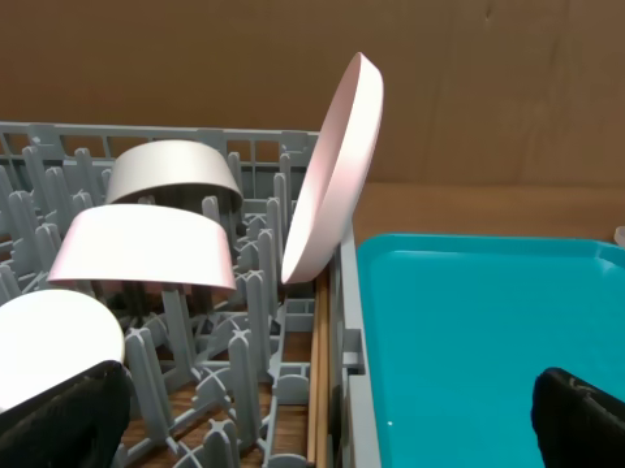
Distance from the fingertips to the chopsticks at column 320, row 377: one hundred sixty-six millimetres.
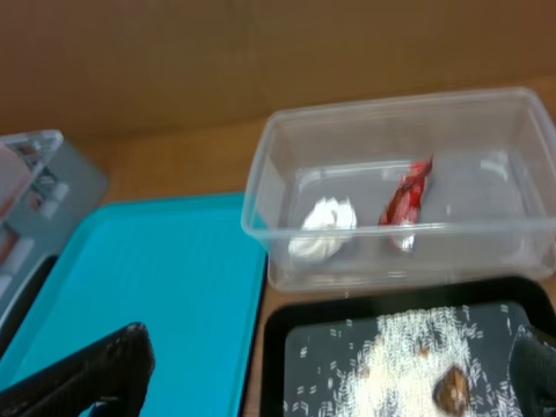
Distance from the fingertips to the red wrapper at column 403, row 199: three hundred seventy-nine millimetres.
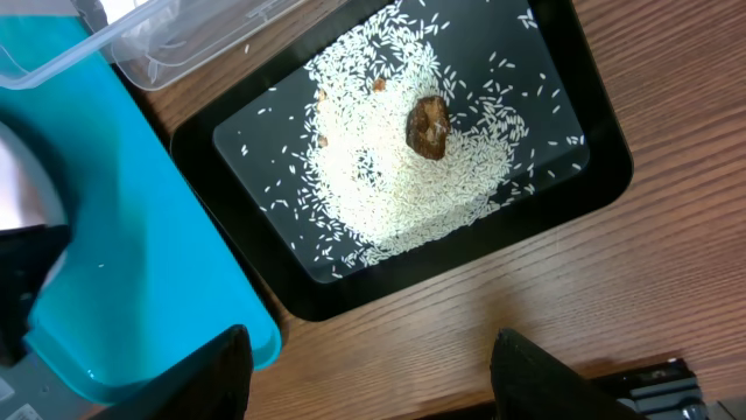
Distance from the fingertips to the black tray at column 589, row 175: two hundred forty millimetres.
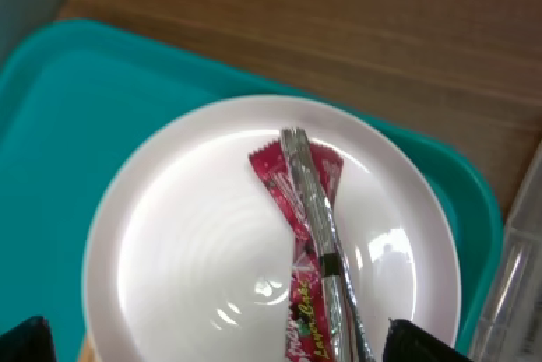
Distance from the fingertips to the round white plate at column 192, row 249: one hundred fifty-eight millimetres.
